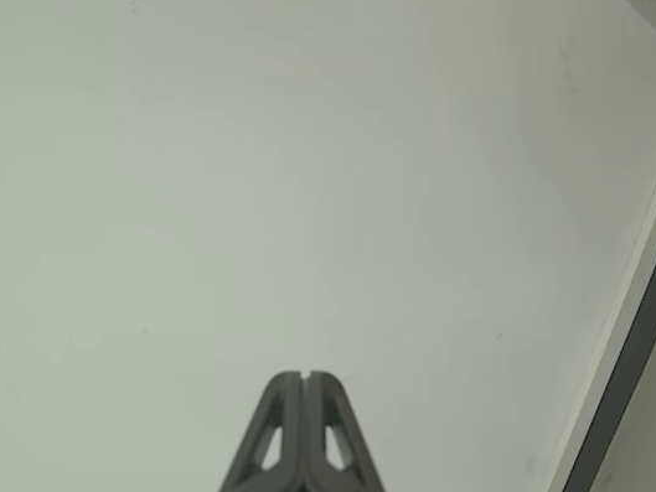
**Checking: how far is point x=143, y=52 from my camera right now, in cm? Tell me briefly.**
It's roughly 56.6 centimetres from the lens.

**For this image, is point x=602, y=94 less than 100 centimetres away from the camera?**
yes

**Need depth of point x=535, y=146 from the camera. I need it in cm. Tell me briefly.**
It's roughly 62.4 centimetres from the lens.

**Where along the depth axis is point x=299, y=203, counting from the camera, in cm? Tell me briefly.**
Close to 62.7 centimetres.

**please estimate depth for point x=615, y=16
I need it in cm. Tell me briefly.**
That's 58.8 centimetres.

**How far is point x=370, y=300 from where the picture was taken, in cm? Tell me briefly.**
It's roughly 67.1 centimetres from the lens.

**What's the distance to point x=640, y=229 from the camera position, in cm? Tell me briefly.**
Looks like 66.6 centimetres.

**Please estimate how far point x=615, y=16 lies from point x=370, y=300. I need it in cm. Tell me briefly.**
It's about 34.9 centimetres.

